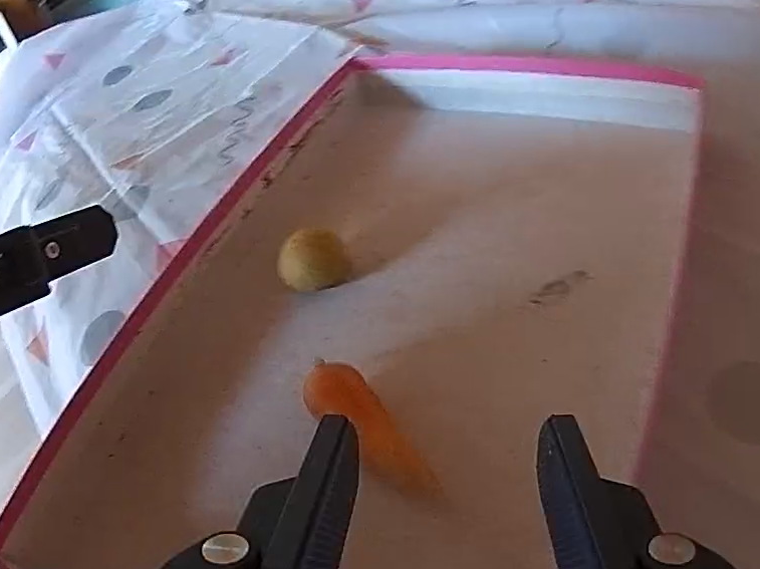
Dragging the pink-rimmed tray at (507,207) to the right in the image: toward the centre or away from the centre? Away from the centre.
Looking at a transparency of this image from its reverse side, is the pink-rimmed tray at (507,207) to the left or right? Left.
